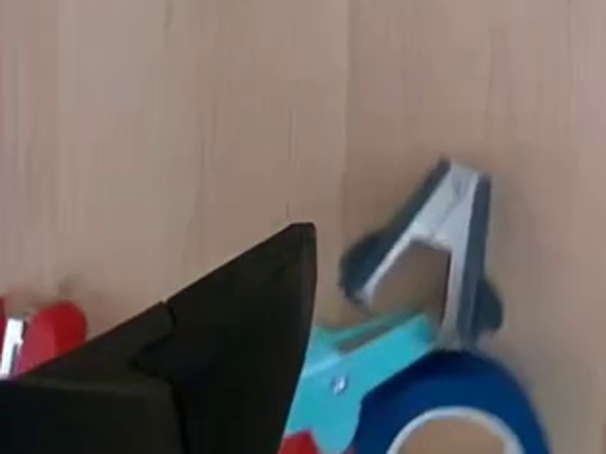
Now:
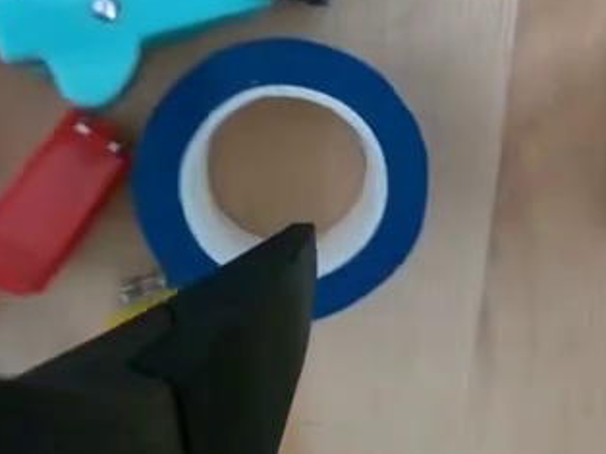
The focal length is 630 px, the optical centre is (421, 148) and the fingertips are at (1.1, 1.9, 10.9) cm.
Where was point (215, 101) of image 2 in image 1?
[401, 423]
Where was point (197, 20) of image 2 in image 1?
[392, 374]
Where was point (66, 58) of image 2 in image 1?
[320, 427]
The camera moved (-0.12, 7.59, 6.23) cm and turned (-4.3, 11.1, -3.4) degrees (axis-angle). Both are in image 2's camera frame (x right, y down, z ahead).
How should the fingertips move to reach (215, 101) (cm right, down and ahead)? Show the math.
Match in image 1: (401, 423)
Lens distortion: small
With the camera's turn undone = (401, 423) rotated by (4.3, -11.1, 3.4) degrees = (264, 370)
Disparity in y = 370 - 101 = 269 px
Pixels from centre = 370 - 148 = 222 px
Depth = (focal length * move down - pixels from centre * move ahead) / disparity = (630 * 7.59 - 222 * 6.23) / 269 = (4781.7 - 1383.06) / 269 = 3398.64 / 269 = 12.6 cm
Right of the camera = (x - centre x) * depth / focal length = (215 - 421) * 12.6 / 630 = -4.1 cm
Down from the camera = (y - centre y) * depth / focal length = (101 - 148) * 12.6 / 630 = -0.9 cm
From the fingertips = (right, down, depth) - fingertips = (-4.1, -0.9, 12.6) - (1.1, 1.9, 10.9) = (-5.2, -2.8, 1.7) cm
Between the fingers? no
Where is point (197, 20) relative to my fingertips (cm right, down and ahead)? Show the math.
Match in image 1: (392, 374)
Lens distortion: small
With the camera's turn undone = (392, 374) rotated by (4.3, -11.1, 3.4) degrees = (257, 322)
Disparity in y = 322 - 20 = 302 px
Pixels from centre = 322 - 148 = 174 px
Depth = (focal length * move down - pixels from centre * move ahead) / disparity = (630 * 7.59 - 174 * 6.23) / 302 = (4781.7 - 1084.02) / 302 = 3697.68 / 302 = 12.2 cm
Right of the camera = (x - centre x) * depth / focal length = (197 - 421) * 12.2 / 630 = -4.3 cm
Down from the camera = (y - centre y) * depth / focal length = (20 - 148) * 12.2 / 630 = -2.5 cm
From the fingertips = (right, down, depth) - fingertips = (-4.3, -2.5, 12.2) - (1.1, 1.9, 10.9) = (-5.4, -4.4, 1.3) cm
Between the fingers? no
